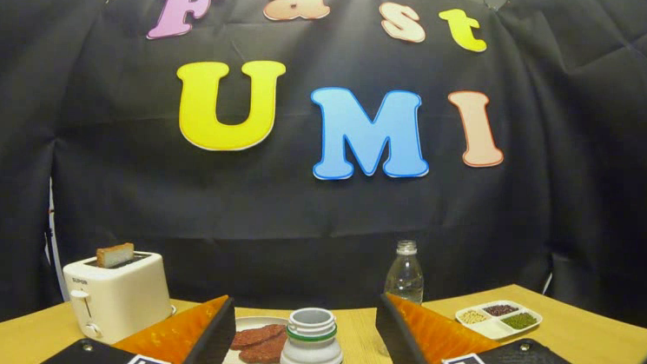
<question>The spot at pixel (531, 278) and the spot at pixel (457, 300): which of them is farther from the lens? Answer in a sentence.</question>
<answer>Seen from the camera, of the spot at pixel (531, 278) and the spot at pixel (457, 300) the further one is the spot at pixel (531, 278).</answer>
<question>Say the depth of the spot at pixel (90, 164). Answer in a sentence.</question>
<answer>In camera coordinates, the spot at pixel (90, 164) has a depth of 64.3 cm.</answer>
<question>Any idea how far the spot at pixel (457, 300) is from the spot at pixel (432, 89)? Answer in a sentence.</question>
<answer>The estimated distance from the spot at pixel (432, 89) to the spot at pixel (457, 300) is 71.8 cm.</answer>
